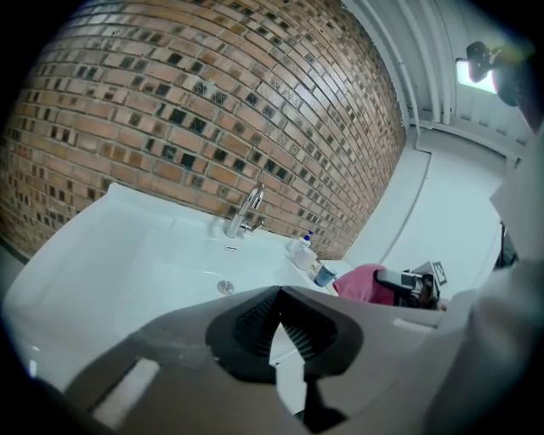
What's the distance to point (245, 229) from the camera position? Give it in centimeters. Just the number. 53
distance from camera to point (313, 246)? Give it in centimeters. Just the number. 95
how far apart point (195, 251) and point (313, 246)
Give it in centimeters. Just the number. 81
Point (311, 139) — depth? Give it in centimeters. Just the number. 54
Do you think point (318, 121) or point (195, 251) is closer to the camera? point (195, 251)
What is the depth value of point (269, 208)? Give it in centimeters. Just the number. 64
